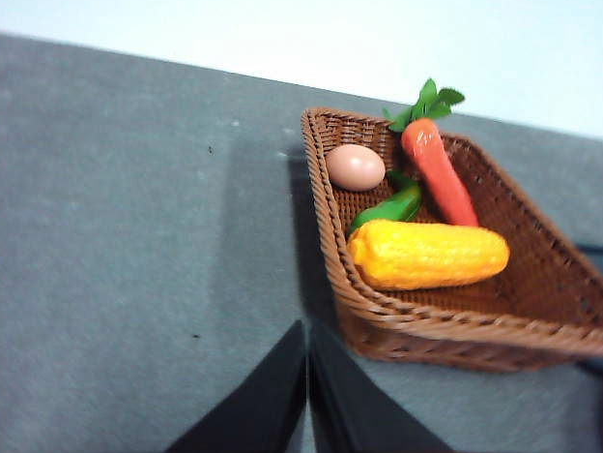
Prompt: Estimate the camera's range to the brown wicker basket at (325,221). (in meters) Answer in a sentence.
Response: Measured from the camera, the brown wicker basket at (325,221) is 0.275 m away.

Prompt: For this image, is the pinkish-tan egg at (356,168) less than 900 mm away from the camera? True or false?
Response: True.

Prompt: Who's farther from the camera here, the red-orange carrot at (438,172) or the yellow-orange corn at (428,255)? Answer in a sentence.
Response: Looking at the red-orange carrot at (438,172) and the yellow-orange corn at (428,255), the one further back is the red-orange carrot.

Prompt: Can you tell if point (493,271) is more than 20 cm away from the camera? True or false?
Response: True.

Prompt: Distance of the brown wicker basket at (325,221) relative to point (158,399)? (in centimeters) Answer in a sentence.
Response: The brown wicker basket at (325,221) lies at a distance from point (158,399) of about 13.6 cm.

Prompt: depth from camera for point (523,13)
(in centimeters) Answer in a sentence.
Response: From where the picture was taken, point (523,13) is about 71.8 cm away.

